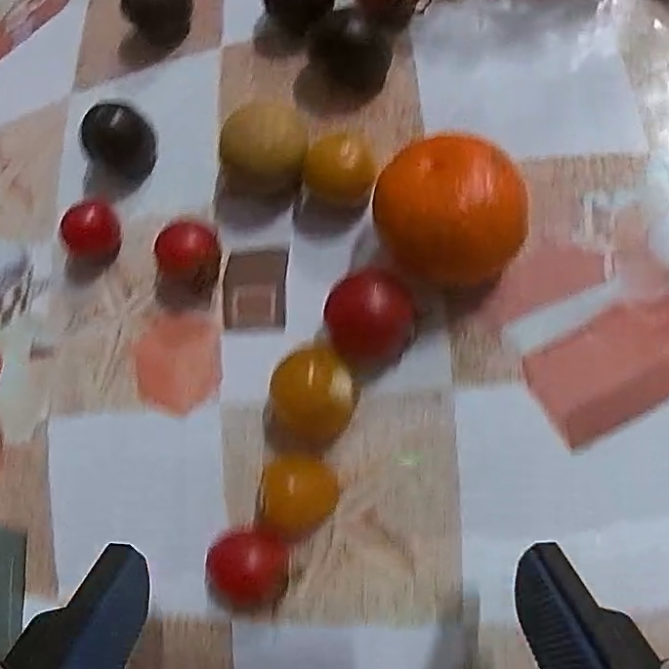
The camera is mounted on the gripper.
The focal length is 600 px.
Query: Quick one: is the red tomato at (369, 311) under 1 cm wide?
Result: No.
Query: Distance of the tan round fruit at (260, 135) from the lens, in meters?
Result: 0.154
